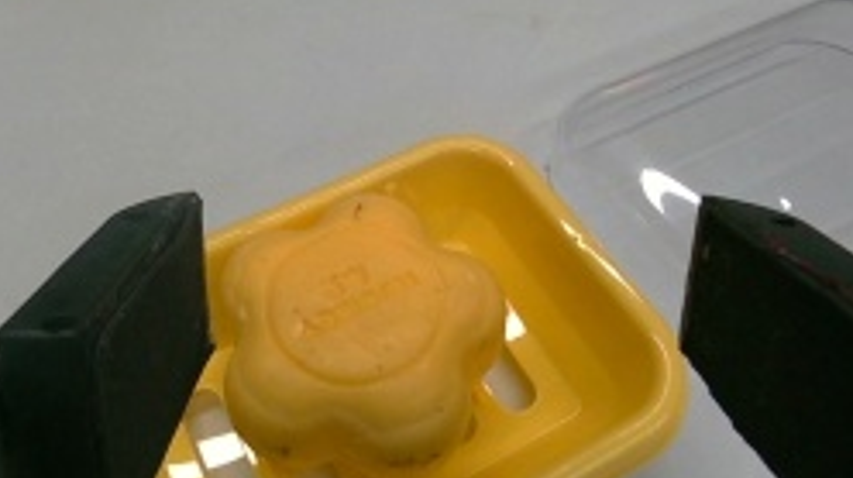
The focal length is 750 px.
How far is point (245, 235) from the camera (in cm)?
17.9
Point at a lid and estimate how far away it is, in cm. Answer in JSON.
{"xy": [823, 122], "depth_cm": 24.7}
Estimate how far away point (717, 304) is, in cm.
9.0
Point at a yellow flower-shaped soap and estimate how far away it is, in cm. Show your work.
Position in the image: (366, 307)
Opposite edges: (364, 197), (364, 469)
Apparent span = 469 - 197 = 272 px
Actual span ~ 6.0 cm
Depth = focal length * actual span / apparent span = 750 * 6.0 / 272 = 16.5 cm
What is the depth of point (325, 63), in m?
0.268
